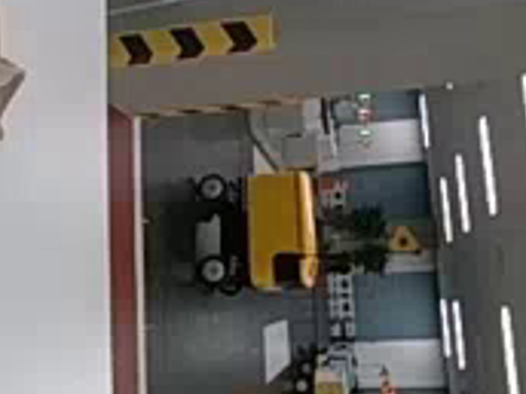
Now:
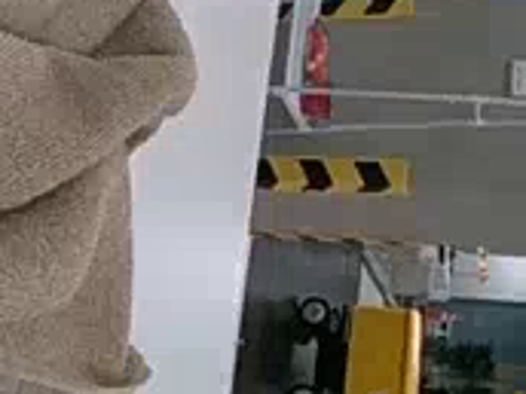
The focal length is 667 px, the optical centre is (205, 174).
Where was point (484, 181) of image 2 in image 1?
[340, 24]
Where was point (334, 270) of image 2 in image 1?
[227, 151]
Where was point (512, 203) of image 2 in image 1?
[368, 42]
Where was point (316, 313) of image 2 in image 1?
[213, 188]
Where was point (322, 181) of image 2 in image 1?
[194, 48]
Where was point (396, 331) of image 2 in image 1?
[287, 192]
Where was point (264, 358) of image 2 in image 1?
[170, 238]
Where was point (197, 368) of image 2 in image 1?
[73, 119]
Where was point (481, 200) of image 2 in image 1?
[341, 43]
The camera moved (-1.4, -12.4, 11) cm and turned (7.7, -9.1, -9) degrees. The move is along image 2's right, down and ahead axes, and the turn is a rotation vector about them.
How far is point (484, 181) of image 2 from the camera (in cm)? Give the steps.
Same point in image 1: (340, 24)
Lens distortion: small
Corrected for the turn = (340, 24) rotated by (-7.7, 9.1, 9) degrees = (467, 143)
Parallax in y = 143 - 181 = -38 px
Pixels from centre = 143 - 174 = -31 px
Depth = (focal length * move down - pixels from centre * move ahead) / parallax = (667 * (-12.4) - (-31) * 11) / (-38) = (-8270.8 - (-341)) / (-38) = -7929.8 / (-38) = 208.7 cm
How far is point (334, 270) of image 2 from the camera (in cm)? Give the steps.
Same point in image 1: (227, 151)
Lens distortion: small
Corrected for the turn = (227, 151) rotated by (-7.7, 9.1, 9) degrees = (331, 253)
Parallax in y = 253 - 270 = -17 px
Pixels from centre = 253 - 174 = 79 px
Depth = (focal length * move down - pixels from centre * move ahead) / parallax = (667 * (-12.4) - 79 * 11) / (-17) = (-8270.8 - 869) / (-17) = -9139.8 / (-17) = 537.6 cm
